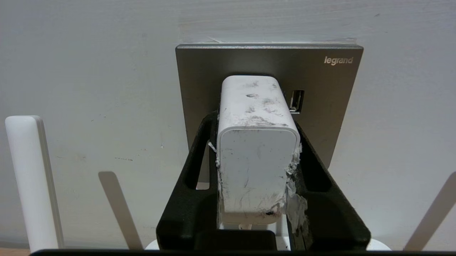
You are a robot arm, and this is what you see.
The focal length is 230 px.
(1) Give your best guess for how wide the adapter at 257,149 is.
Solution: ~1.3 inches
(2) Okay, and how long is the adapter at 257,149?
Solution: ~2.8 inches
(3) Identify the one closer to the camera: the wall socket at 331,107 or the adapter at 257,149.
Solution: the adapter
